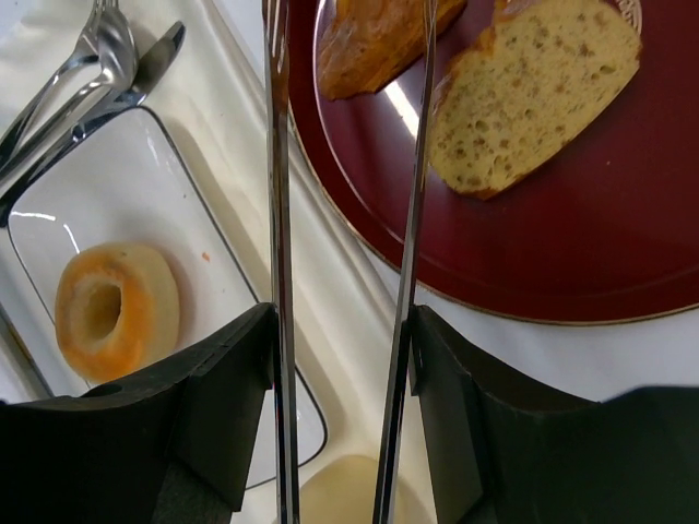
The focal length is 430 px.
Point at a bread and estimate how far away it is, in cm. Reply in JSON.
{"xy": [542, 71], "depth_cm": 20.7}
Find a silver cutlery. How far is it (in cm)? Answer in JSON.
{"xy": [280, 362], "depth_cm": 13.8}
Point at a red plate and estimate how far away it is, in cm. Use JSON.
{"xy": [591, 240], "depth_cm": 23.1}
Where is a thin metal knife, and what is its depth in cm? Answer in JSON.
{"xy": [161, 55], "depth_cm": 28.2}
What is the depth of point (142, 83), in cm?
28.8
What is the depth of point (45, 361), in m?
0.353
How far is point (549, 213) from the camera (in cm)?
23.5
